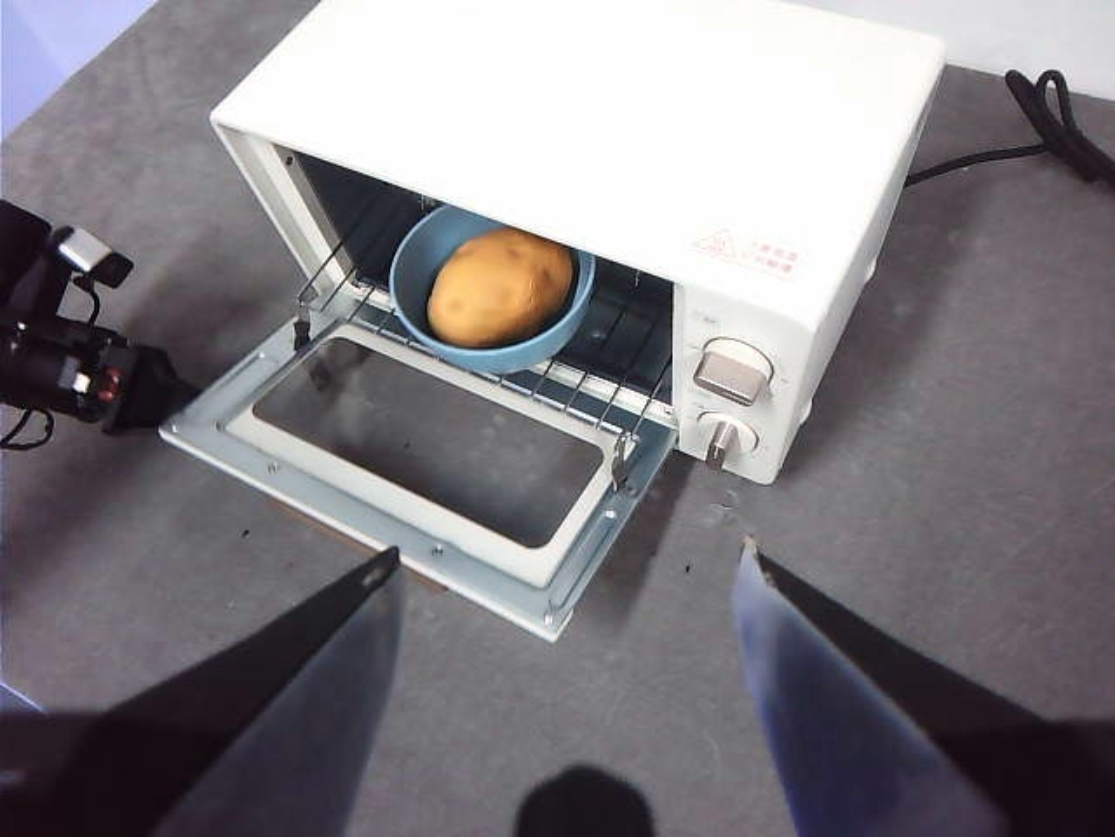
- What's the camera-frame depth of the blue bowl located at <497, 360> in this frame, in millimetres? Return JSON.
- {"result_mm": 421}
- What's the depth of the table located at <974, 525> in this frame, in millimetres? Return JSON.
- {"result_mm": 497}
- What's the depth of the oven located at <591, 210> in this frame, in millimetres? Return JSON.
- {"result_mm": 381}
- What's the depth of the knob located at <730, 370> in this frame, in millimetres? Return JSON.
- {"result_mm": 386}
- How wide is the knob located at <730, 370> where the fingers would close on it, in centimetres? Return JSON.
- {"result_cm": 3.5}
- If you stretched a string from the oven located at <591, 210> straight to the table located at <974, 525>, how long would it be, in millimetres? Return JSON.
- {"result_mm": 319}
